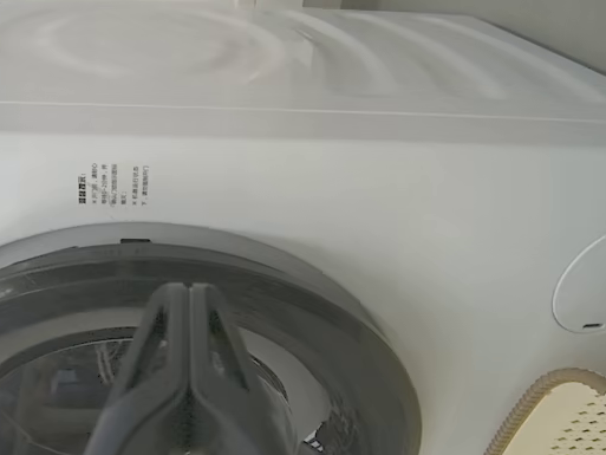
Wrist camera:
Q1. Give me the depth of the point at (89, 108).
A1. Its depth is about 35.2 cm.

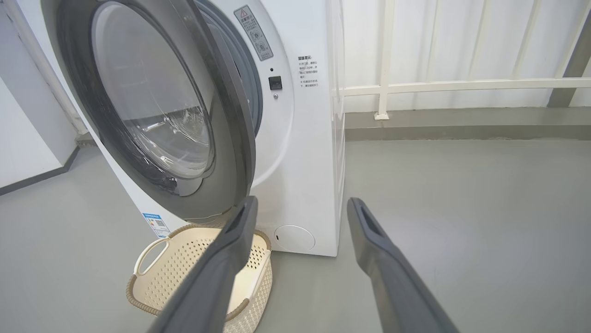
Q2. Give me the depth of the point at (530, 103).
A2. Its depth is about 101.0 cm.

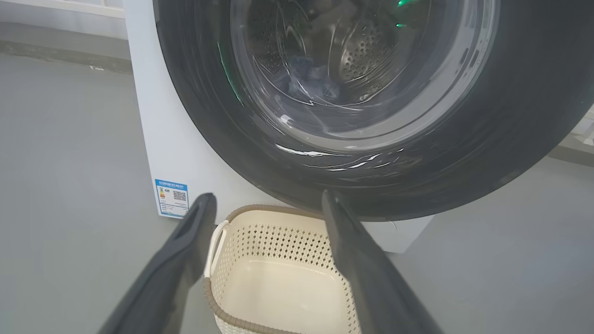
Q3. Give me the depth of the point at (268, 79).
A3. Its depth is about 40.0 cm.

